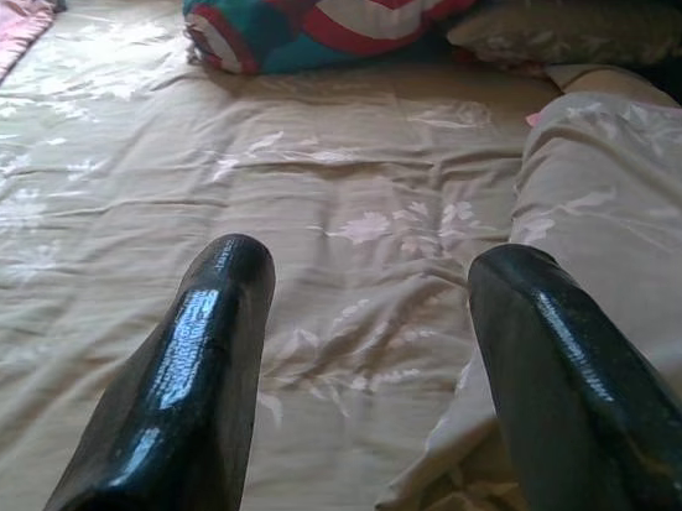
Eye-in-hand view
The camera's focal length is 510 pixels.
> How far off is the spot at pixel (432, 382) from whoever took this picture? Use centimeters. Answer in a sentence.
In this image, the depth of the spot at pixel (432, 382) is roughly 46.2 cm.
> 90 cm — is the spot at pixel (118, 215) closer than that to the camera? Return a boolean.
True
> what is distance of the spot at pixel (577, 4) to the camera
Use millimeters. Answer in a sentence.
The spot at pixel (577, 4) appears at a camera distance of 824 mm.
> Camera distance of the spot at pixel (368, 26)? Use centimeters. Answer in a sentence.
The spot at pixel (368, 26) has a depth from the camera of 83.4 cm.
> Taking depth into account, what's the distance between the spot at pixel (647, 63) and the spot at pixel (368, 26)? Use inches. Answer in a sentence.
The distance separating the spot at pixel (647, 63) and the spot at pixel (368, 26) is roughly 20.5 in.
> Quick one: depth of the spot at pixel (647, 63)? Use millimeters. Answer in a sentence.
Looking through the camera, the spot at pixel (647, 63) is about 893 mm away.
